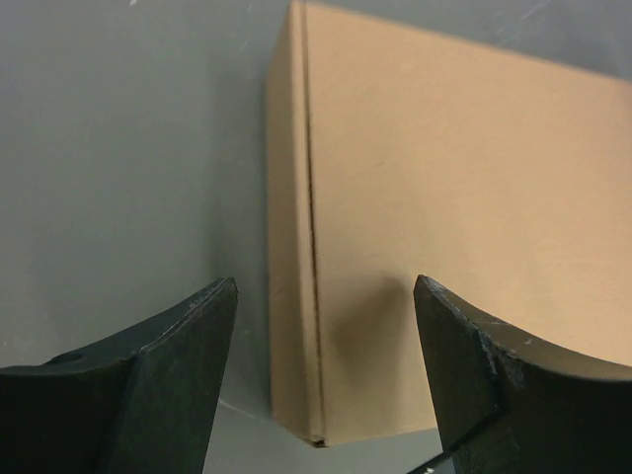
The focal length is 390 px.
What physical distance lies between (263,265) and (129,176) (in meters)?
0.078

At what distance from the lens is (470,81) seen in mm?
191

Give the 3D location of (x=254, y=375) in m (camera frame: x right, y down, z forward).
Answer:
(-0.032, 0.067, 0.187)

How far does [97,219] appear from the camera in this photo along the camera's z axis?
0.177 m

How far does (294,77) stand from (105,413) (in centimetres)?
13.9

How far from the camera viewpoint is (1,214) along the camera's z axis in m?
0.165

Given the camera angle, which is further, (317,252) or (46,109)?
(46,109)

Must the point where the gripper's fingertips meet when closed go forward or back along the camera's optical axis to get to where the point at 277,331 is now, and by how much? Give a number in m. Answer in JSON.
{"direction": "forward", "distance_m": 0.026}

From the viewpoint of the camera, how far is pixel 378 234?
0.512ft

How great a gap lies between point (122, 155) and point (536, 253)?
0.670 ft

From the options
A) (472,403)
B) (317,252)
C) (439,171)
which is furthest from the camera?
(439,171)

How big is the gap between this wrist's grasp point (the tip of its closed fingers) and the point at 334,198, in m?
0.035

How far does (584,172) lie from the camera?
0.205 metres

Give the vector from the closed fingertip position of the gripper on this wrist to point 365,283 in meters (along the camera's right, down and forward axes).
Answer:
(0.016, -0.001, 0.000)

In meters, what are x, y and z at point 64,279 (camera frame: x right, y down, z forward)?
(-0.113, 0.019, 0.168)

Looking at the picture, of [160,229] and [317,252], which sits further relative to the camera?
[160,229]

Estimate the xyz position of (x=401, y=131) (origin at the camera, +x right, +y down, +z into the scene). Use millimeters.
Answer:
(36, -47, 170)

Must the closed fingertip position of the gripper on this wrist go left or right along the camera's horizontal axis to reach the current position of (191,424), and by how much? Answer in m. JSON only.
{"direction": "left", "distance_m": 0.036}

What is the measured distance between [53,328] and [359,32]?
0.614 feet

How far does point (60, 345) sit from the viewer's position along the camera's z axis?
0.533ft

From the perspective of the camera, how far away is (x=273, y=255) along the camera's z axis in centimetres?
18.7

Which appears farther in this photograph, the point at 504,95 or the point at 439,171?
the point at 504,95

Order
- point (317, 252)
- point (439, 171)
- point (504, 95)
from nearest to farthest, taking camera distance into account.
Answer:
point (317, 252)
point (439, 171)
point (504, 95)

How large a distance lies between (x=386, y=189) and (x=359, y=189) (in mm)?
12

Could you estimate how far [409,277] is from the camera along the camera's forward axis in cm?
15.6

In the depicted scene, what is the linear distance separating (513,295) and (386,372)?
0.235 feet

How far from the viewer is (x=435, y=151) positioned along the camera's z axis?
0.572 ft
